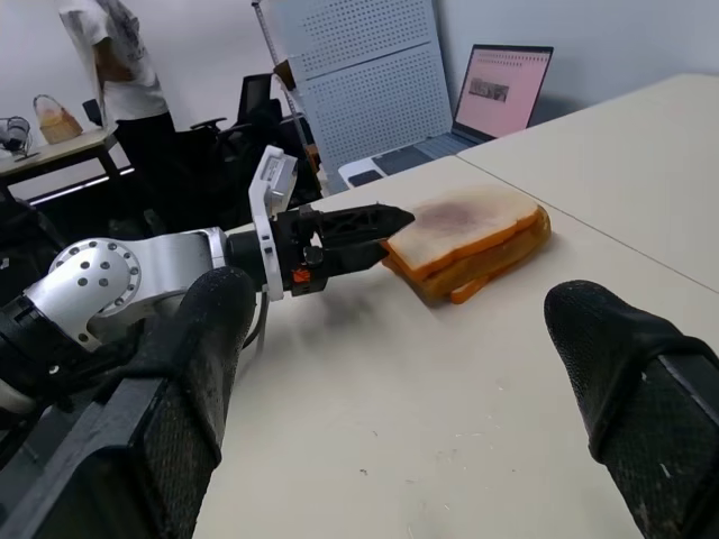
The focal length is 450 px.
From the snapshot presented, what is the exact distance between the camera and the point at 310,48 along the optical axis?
49.22 inches

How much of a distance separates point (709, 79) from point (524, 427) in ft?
2.134

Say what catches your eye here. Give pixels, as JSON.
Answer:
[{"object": "person", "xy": [111, 67]}]

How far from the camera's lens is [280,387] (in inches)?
12.43

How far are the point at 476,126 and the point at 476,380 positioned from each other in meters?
0.919

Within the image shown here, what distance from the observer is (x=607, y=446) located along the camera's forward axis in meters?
0.080

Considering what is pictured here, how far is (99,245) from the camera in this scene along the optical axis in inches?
11.28

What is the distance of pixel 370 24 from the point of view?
4.104 ft

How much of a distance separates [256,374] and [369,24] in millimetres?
1211

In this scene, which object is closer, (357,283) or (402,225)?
(402,225)

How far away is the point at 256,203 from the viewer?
1.080 ft

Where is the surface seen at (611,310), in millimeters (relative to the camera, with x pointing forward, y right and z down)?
(81, 48, 7)

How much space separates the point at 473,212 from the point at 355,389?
19.7cm

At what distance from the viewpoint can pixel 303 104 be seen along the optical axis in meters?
1.313

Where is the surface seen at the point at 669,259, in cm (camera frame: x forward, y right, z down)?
(32.4, 23.4, -0.8)

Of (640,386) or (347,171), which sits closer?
(640,386)

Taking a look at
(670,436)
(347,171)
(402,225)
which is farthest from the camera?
(347,171)

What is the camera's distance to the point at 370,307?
0.372 meters
